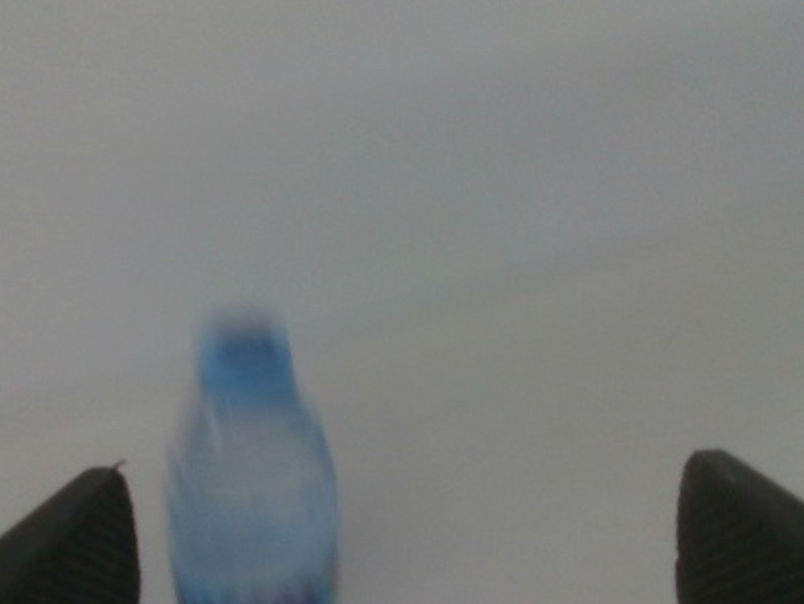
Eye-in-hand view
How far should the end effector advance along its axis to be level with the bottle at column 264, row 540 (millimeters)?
Estimated 166 millimeters.
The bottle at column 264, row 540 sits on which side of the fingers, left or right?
My answer: left.
